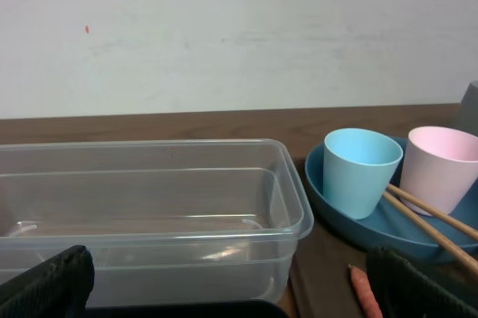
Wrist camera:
TCP delta to the carrot at column 359, row 281 (cm): 11.3 to the right, then 13.5 down, then 10.7 forward
the pink cup at column 440, row 177 distance along gripper axis (cm): 18.5
jaw tips to the bowl at column 384, row 219 forward along the gripper's pointing direction (cm): 19.3
the bowl at column 384, row 219 sideways correction (cm): 17.5 to the right
left or right from the gripper to the pink cup at column 440, row 177: right
